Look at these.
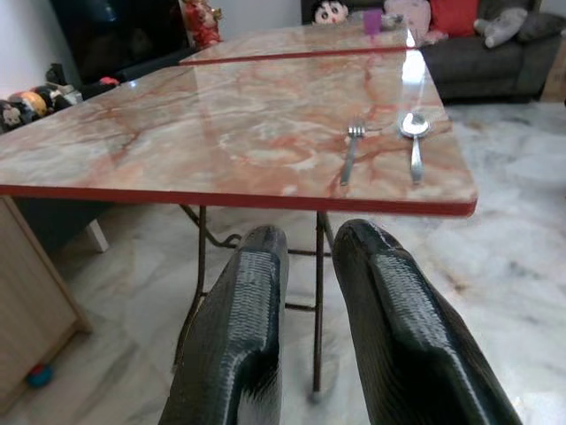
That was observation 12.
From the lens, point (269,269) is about 7.0cm away.
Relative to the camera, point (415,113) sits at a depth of 57.8cm.
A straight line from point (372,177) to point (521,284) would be 106.7cm long.
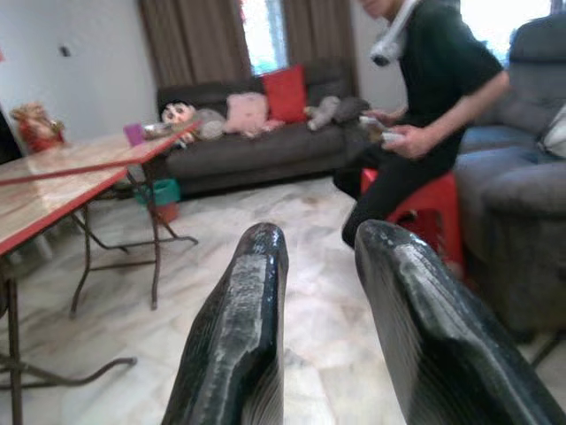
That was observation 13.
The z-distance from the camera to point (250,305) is 6.2cm.
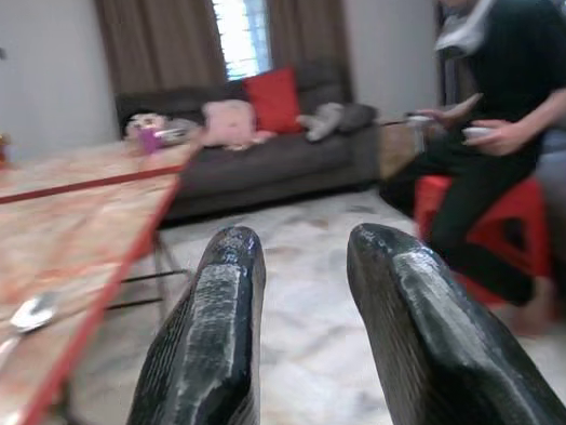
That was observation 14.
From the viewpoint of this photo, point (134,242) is 65.4cm away.
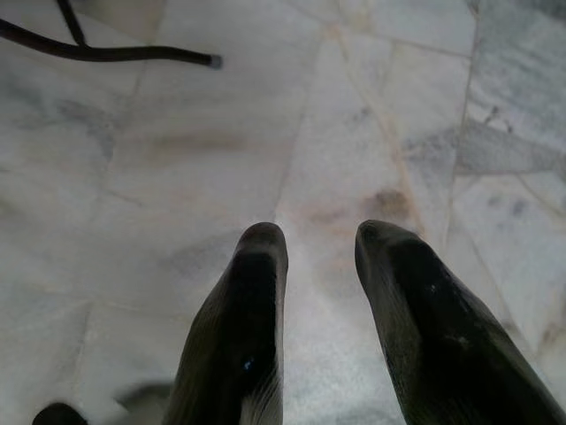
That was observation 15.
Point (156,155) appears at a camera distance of 68.5cm.
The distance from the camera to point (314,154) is 70.2cm.
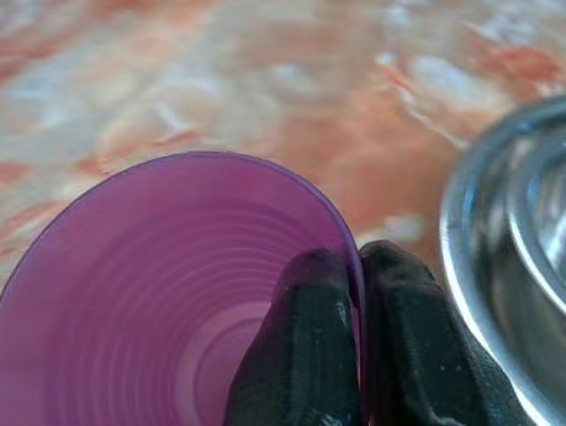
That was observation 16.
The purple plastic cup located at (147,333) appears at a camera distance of 14.1cm.
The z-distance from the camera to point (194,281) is 14.5cm.
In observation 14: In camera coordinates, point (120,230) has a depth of 72.2cm.
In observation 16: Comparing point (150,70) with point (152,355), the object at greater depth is point (150,70).
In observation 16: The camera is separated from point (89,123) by 29.6cm.
